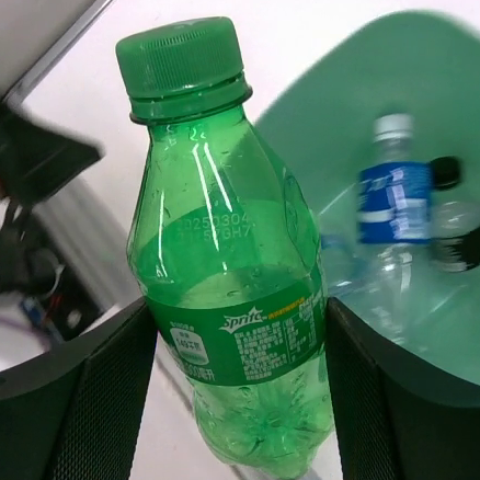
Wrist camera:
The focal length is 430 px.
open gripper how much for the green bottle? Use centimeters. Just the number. 5.2
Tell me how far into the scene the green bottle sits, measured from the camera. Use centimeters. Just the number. 10.8
